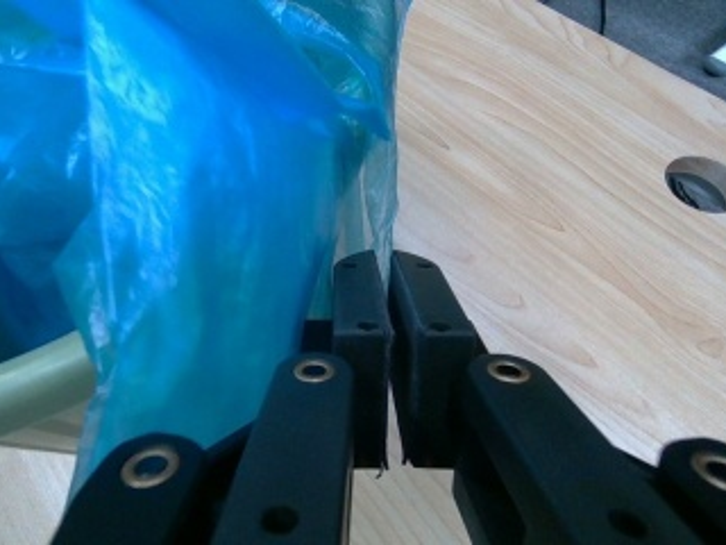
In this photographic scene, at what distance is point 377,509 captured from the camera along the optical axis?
24.5 centimetres

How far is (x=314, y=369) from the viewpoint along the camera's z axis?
7.4 centimetres

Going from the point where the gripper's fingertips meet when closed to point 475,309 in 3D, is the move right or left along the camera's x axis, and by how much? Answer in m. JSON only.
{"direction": "right", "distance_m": 0.065}

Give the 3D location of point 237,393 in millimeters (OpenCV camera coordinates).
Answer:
(-23, 22, 90)

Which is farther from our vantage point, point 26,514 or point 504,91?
point 504,91

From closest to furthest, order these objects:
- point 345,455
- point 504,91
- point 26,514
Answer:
point 345,455 < point 26,514 < point 504,91

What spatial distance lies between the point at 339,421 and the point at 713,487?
0.138ft

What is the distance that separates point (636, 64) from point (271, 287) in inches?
17.08

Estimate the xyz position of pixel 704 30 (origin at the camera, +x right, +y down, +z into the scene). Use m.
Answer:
(0.932, -0.662, 1.400)

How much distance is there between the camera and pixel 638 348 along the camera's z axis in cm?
29.1

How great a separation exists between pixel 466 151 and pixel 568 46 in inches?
5.98

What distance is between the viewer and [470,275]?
0.312 meters

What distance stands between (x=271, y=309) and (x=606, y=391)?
24.6 centimetres

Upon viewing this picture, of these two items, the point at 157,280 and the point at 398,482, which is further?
the point at 398,482

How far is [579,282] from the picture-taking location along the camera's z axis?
31.1 centimetres

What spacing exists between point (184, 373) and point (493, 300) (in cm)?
24.5

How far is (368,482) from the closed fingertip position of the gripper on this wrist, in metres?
0.171

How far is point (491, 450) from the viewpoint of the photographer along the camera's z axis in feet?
0.209

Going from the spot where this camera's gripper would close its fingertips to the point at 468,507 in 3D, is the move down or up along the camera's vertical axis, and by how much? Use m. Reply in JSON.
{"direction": "down", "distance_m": 0.028}

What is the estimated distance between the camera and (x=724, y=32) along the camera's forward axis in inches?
55.00

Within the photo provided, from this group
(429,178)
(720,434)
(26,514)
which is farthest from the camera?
(429,178)

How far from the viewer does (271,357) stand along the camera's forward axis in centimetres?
9.2

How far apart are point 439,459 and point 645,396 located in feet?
0.800

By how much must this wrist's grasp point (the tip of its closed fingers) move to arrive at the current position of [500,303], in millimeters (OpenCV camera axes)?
(80, 12, 190)

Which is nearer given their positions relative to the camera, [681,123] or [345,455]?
[345,455]

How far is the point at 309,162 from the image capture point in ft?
0.336

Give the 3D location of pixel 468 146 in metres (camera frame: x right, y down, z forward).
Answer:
(0.076, -0.092, 0.364)
